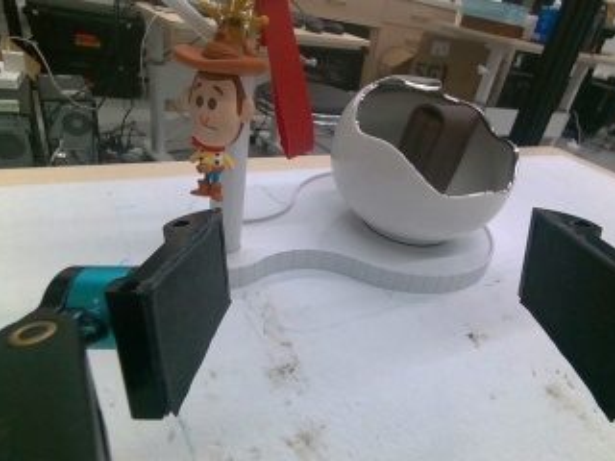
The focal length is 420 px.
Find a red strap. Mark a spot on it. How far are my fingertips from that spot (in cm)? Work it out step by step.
Where the fingertips would meet: at (374, 258), depth ≈ 11.4 cm
Red strap: at (291, 98), depth ≈ 22.7 cm
Ahead = object depth − fingertip depth = 22.7 − 11.4 = 11.3 cm
Right of the fingertips ≈ -3.5 cm
Down from the fingertips ≈ -7.9 cm
Total distance = √(ahead² + right² + down²) = √(11.3² + (-3.5)² + (-7.9)²) = 14.2 cm
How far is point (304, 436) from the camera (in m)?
0.181
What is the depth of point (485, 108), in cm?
226.1
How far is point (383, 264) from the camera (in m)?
0.285
